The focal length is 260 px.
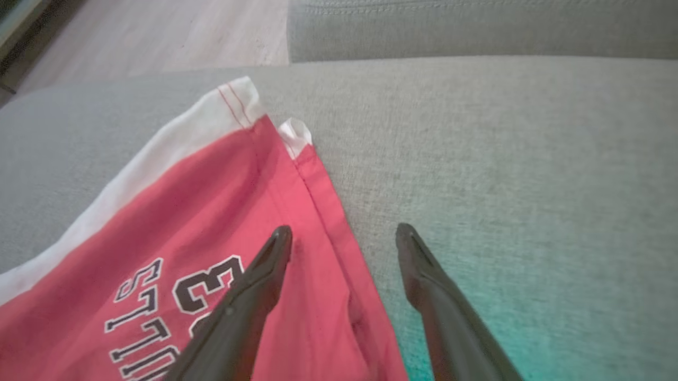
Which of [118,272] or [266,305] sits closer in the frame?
[266,305]

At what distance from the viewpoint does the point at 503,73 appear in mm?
148

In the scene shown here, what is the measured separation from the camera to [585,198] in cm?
10.3

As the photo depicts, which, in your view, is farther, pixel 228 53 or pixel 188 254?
pixel 228 53

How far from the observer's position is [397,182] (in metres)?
0.124

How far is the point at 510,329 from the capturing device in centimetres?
9.0

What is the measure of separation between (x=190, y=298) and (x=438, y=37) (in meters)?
0.292

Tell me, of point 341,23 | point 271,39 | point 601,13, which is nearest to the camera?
point 601,13

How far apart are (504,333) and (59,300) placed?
18.6 cm

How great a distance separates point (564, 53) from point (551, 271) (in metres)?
0.239

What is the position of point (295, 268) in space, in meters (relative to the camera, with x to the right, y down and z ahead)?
(-0.018, 0.024, 0.110)

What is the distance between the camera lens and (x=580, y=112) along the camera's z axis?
0.122 m

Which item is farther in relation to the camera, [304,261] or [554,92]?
[554,92]

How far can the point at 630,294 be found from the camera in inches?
3.37

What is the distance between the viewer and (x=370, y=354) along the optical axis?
9.1cm

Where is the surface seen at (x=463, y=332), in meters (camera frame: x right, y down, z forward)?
(0.030, 0.029, 0.063)

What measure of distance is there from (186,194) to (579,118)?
0.189 m

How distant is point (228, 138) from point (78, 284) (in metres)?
0.095

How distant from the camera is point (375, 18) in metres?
0.255

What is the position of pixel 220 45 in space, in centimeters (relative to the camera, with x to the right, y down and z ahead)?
(-41.2, -57.8, 88.7)

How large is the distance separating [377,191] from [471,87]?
86mm

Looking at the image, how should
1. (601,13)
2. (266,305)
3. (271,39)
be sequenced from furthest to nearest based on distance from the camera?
1. (271,39)
2. (601,13)
3. (266,305)

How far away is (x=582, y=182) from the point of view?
10.6cm
